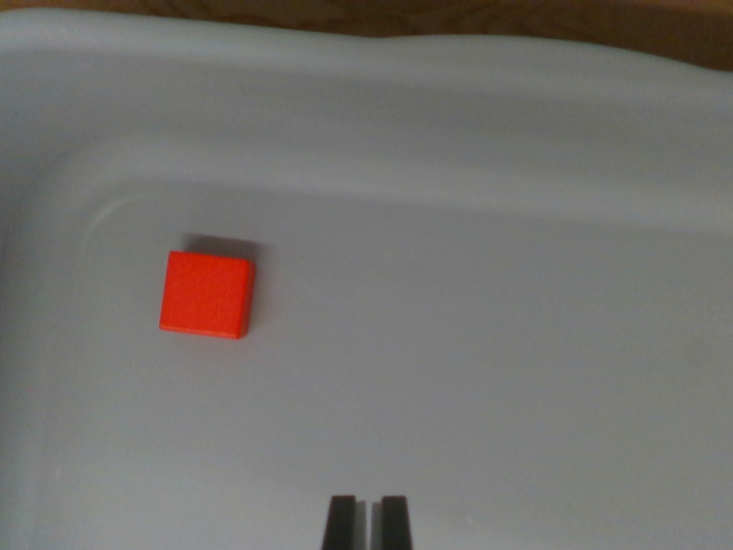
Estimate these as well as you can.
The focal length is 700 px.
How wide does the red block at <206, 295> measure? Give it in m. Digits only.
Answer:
0.047
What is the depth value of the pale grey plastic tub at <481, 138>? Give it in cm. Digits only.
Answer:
36.0
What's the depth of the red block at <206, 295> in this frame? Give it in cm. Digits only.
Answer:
38.4
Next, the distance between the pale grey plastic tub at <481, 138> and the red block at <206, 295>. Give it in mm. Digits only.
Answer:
170
